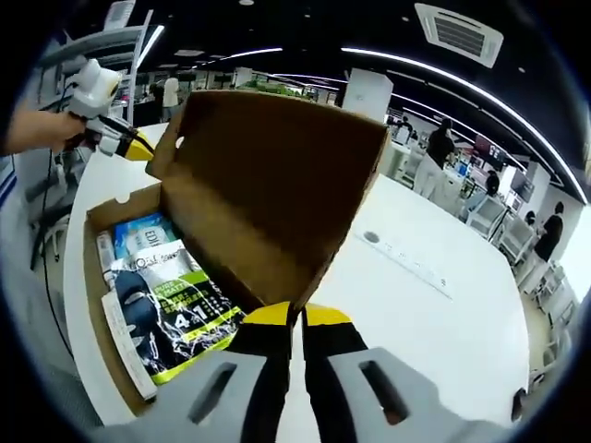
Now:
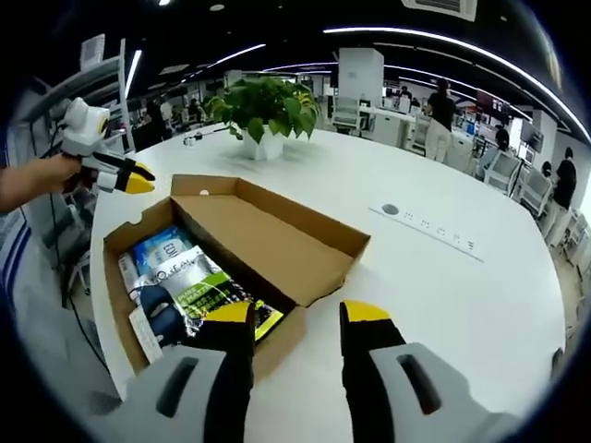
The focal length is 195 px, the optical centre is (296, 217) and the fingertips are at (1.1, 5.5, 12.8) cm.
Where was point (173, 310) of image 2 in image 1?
[148, 301]
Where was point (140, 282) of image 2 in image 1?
[118, 266]
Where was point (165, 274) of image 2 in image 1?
[144, 262]
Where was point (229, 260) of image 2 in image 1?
[211, 261]
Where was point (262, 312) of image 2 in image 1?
[238, 318]
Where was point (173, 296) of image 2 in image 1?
[149, 287]
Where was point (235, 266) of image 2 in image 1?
[217, 268]
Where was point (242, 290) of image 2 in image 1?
[220, 293]
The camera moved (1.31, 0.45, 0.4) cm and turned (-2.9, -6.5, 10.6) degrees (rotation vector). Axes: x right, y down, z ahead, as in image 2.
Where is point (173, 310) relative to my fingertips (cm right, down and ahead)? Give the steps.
Match in image 1: (148, 301)
Lens distortion: too large to triangulate
Estimated depth ~ 15.1 cm
Right of the camera ~ -12.4 cm
Down from the camera ~ 9.4 cm
Offset = (right, down, depth) - fingertips = (-12.4, 9.4, 15.1) - (1.1, 5.5, 12.8) = (-13.5, 3.9, 2.3) cm
If I closed now, would that point be between the fingertips? no
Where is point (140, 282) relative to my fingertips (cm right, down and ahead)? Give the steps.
Match in image 1: (118, 266)
Lens distortion: too large to triangulate
Estimated depth ~ 17.4 cm
Right of the camera ~ -19.3 cm
Down from the camera ~ 8.1 cm
Offset = (right, down, depth) - fingertips = (-19.3, 8.1, 17.4) - (1.1, 5.5, 12.8) = (-20.4, 2.6, 4.6) cm
If I closed now, would that point be between the fingertips? no
